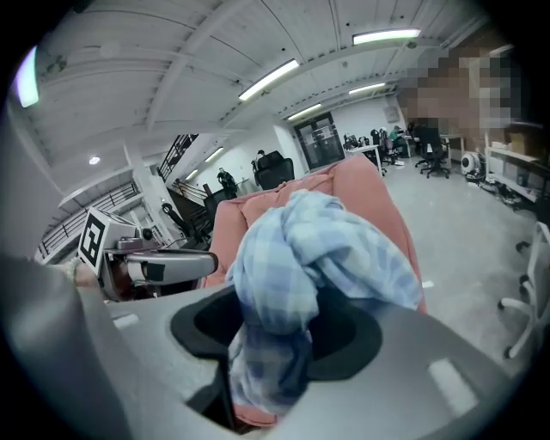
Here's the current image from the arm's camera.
lens-to-cloth at 301,259 distance (metres):
0.07
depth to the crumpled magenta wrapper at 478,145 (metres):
Can't see any crumpled magenta wrapper.
the surface at 225,149 camera range (metres):
4.99
range to the surface at 325,128 (metres):
4.73
